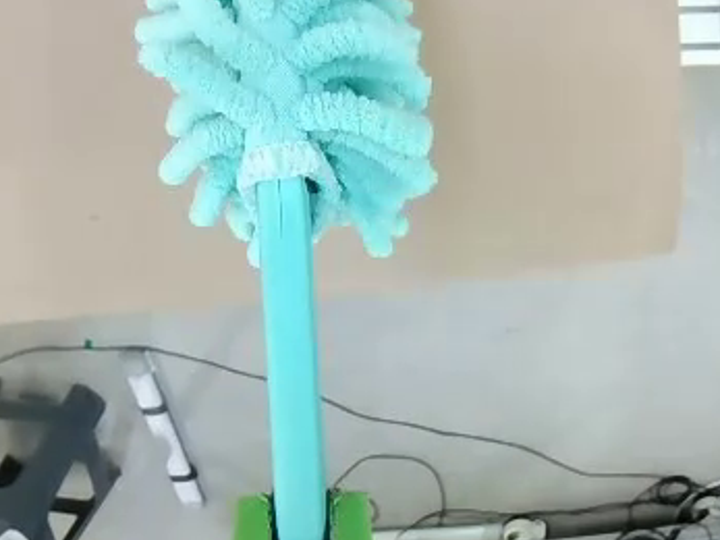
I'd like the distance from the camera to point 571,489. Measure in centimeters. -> 173.7 cm.
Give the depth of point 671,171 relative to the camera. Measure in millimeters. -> 437 mm.
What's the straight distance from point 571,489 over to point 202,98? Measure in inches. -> 70.2 in.
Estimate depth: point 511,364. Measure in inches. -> 61.6 in.
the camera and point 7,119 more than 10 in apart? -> Yes.
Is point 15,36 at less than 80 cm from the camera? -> Yes.
